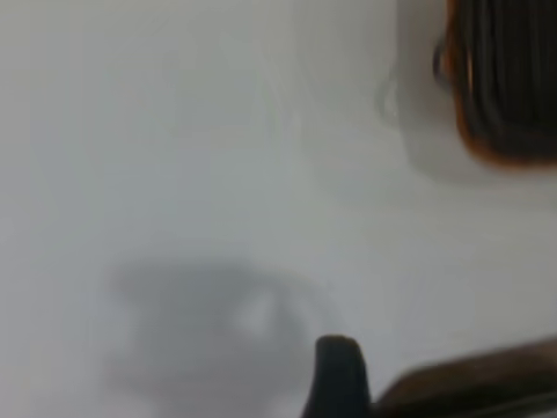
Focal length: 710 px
**Question:** Tell me how far into the scene the baskets seen at 542,37 sits, measured from the camera. I need it in centimetres. Digits only.
**Answer:** 49.2

**Question:** Estimate depth: the spot at 30,341. I need it in centimetres. Digits only.
**Answer:** 52.4

**Question:** What distance is there between the baskets seen at 542,37 and the spot at 488,287, in centimetres? Digits only.
**Answer:** 18.8

**Question:** Kindly provide the distance between the spot at 70,101 and the spot at 30,341. I need it in centimetres. Digits only.
**Answer:** 18.3

**Question:** At what distance from the camera does the spot at 410,22 appear, in centimetres? Digits only.
**Answer:** 56.6

**Question:** Give an estimate of the distance between the spot at 410,22 and the spot at 262,303. I need it in centimetres. Digits only.
**Answer:** 25.0

**Question:** How long would a straight line from the spot at 131,240 to the spot at 93,298 be, in centimetres? Digits only.
**Answer:** 5.1

